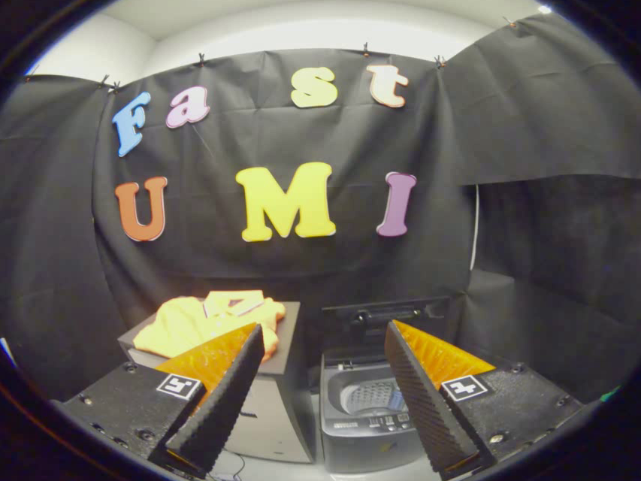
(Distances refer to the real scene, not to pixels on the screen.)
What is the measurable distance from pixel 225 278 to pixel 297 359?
1.866ft

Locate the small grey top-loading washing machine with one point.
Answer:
[361, 428]

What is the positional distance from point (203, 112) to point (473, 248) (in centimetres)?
140.8

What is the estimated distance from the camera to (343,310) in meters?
0.63

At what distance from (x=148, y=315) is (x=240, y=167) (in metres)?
0.97

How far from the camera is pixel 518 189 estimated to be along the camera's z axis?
677 millimetres

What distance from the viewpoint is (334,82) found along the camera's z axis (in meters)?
0.83

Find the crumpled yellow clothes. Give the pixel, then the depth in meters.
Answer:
(209, 322), 0.480 meters

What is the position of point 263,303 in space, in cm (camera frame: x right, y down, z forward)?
(-14.4, 18.1, 57.9)

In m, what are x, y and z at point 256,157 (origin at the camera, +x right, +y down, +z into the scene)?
(-0.251, -0.367, 0.867)

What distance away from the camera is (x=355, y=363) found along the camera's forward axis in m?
0.67

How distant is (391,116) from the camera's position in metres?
0.87

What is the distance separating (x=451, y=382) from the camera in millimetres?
69

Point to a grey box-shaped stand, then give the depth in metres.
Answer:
[274, 409], 0.371 metres

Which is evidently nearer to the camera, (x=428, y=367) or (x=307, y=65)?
(x=428, y=367)

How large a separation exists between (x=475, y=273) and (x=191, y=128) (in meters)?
1.49

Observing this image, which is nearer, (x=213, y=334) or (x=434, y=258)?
(x=213, y=334)

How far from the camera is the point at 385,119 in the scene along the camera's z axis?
0.87 m

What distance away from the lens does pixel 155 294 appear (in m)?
0.95

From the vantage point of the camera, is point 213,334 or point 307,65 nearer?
point 213,334
